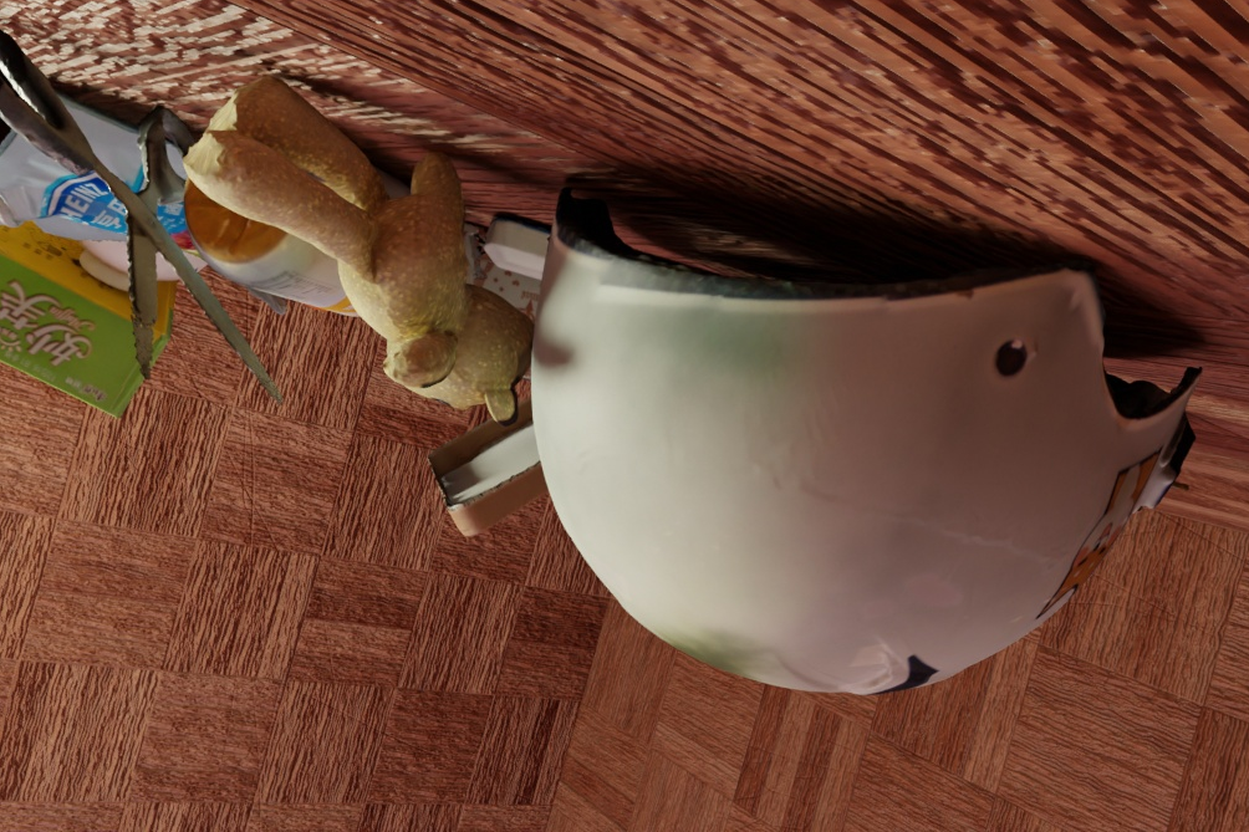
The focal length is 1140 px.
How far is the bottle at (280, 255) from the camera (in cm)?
51.9
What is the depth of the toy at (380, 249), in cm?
40.6
